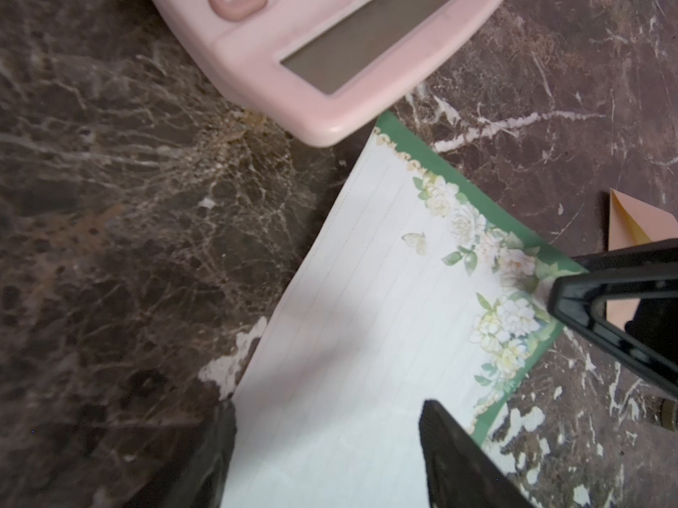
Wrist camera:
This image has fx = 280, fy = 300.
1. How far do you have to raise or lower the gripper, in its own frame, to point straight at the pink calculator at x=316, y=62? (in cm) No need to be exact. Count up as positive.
10
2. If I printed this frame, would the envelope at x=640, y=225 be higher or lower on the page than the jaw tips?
Higher.
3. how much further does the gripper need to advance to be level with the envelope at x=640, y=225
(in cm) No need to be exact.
17
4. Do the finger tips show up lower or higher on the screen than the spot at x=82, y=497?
Higher.
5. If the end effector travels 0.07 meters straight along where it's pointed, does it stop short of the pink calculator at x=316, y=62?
No.
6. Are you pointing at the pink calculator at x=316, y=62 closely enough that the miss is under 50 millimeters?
No.
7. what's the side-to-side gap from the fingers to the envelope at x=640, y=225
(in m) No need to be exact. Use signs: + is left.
-0.28
